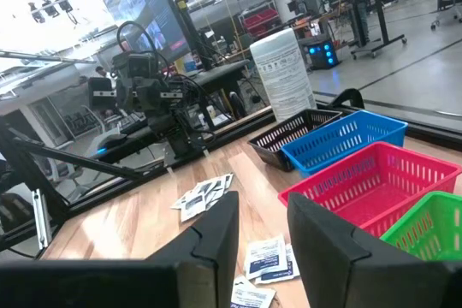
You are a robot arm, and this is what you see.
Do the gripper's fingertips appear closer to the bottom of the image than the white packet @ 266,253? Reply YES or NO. NO.
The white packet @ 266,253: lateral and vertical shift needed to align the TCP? Depth aside, aligning with the white packet @ 266,253 needs a move of 2.4 centimeters right and 17.2 centimeters down.
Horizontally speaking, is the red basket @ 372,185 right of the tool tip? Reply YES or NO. YES
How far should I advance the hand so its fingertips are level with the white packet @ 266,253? Moving straight along its axis, the tool tip reaches the level of the white packet @ 266,253 after 17.2 centimeters.
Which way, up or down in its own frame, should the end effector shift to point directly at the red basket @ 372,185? In the gripper's frame, the vertical direction toward the red basket @ 372,185 is down.
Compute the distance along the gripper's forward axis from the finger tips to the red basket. Along the gripper's pointing direction, the red basket lies ahead of the fingertips by 22.5 centimeters.
